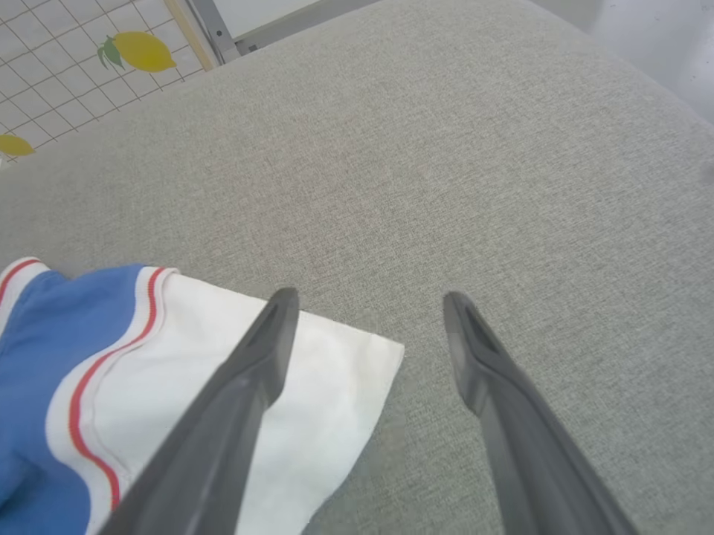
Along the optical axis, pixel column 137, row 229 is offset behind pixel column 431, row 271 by 42 millimeters.
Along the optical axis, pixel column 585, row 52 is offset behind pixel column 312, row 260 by 55 millimeters.
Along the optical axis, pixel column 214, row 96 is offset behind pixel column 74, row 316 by 98 millimeters.
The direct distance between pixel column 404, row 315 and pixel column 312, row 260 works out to 55 millimeters.
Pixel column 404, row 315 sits 168 millimeters from the camera.
